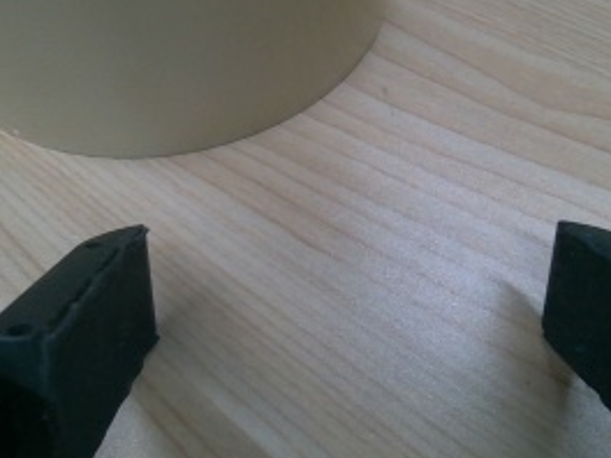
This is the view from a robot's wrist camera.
[request] Distance of the basket at (119, 33) from the lens?
A: 7.0 in
B: 3.4 in
C: 1.7 in
[reply] B
[request] Distance of pixel (477, 98) from the lens?
A: 1.5 in
B: 2.8 in
C: 5.1 in
D: 0.8 in
[reply] C
[request] Distance of pixel (450, 190) from the lens?
A: 4.6 in
B: 7.4 in
[reply] A
[request] Distance of pixel (276, 128) from the lens?
A: 2.3 in
B: 1.6 in
C: 4.9 in
D: 3.4 in
[reply] C
[request] Distance of pixel (188, 415) from the lens?
A: 12.4 in
B: 3.7 in
C: 6.8 in
D: 22.8 in
[reply] B
[request] Distance of pixel (65, 202) from the lens?
A: 4.6 in
B: 8.0 in
[reply] A
[request] Looking at this photo, what's the depth of pixel (116, 322)?
A: 7.3 in
B: 2.9 in
C: 4.6 in
D: 1.8 in
[reply] B
